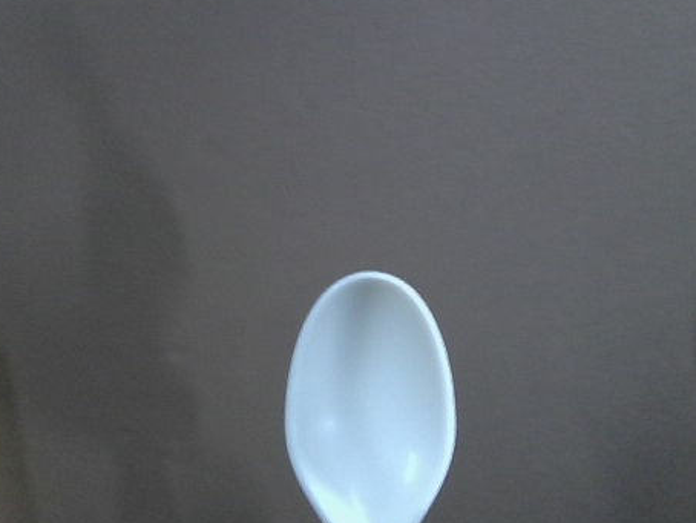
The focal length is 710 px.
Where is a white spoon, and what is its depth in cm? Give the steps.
Location: (370, 388)
Edges: (287, 443), (453, 443)
Apparent size = 453 − 287 = 166 px
True size ≈ 3.6 cm
Depth = focal length × true size / apparent size = 710 × 3.6 / 166 = 15.4 cm
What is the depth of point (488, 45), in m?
0.234
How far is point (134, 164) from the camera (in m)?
0.224
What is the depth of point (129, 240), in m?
0.225
